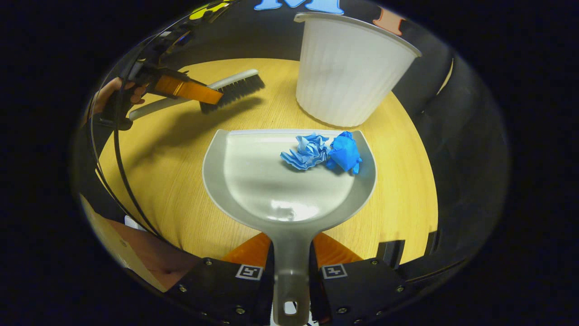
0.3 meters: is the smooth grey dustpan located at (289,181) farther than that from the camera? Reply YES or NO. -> NO
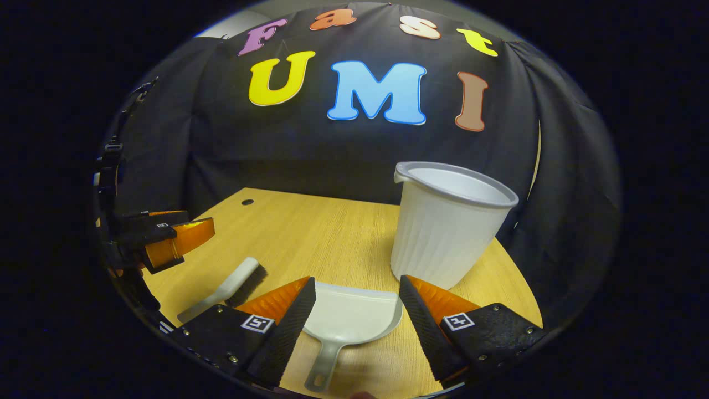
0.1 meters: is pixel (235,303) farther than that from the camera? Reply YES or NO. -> YES
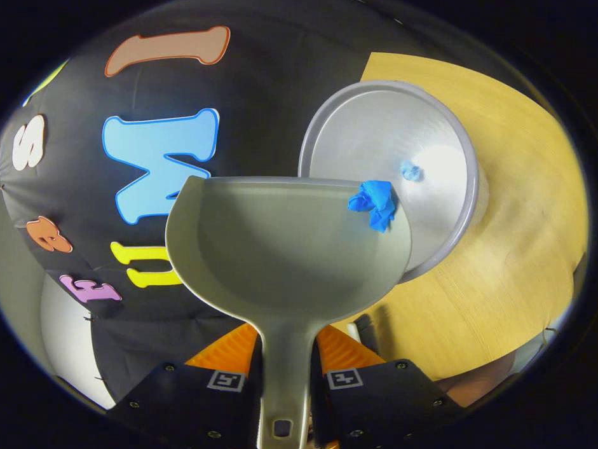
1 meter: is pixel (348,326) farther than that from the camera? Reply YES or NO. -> NO
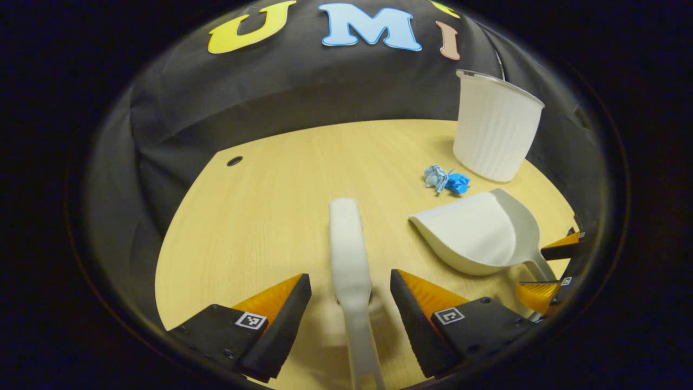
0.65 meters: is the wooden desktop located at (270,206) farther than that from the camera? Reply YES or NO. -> NO
